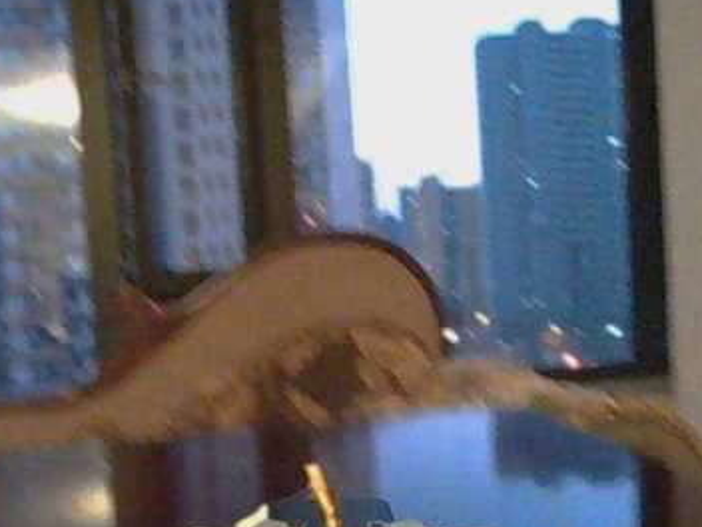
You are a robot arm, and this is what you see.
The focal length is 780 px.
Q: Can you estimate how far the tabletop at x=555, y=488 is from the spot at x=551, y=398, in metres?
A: 0.799 m.
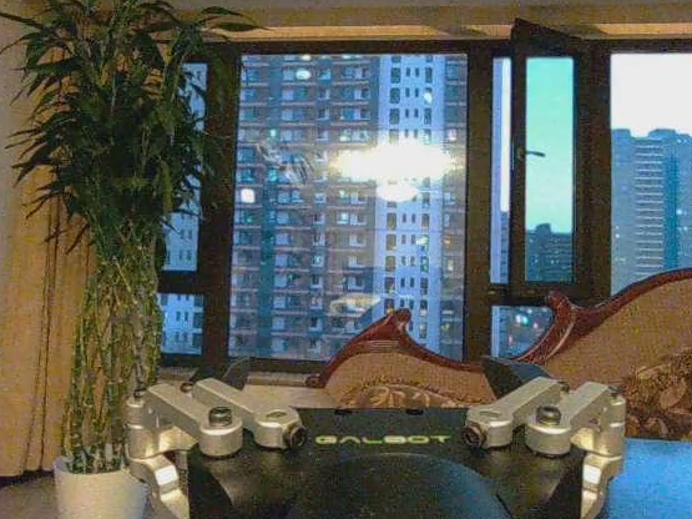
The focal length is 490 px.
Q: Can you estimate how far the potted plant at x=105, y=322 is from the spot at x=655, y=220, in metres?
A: 2.527 m.
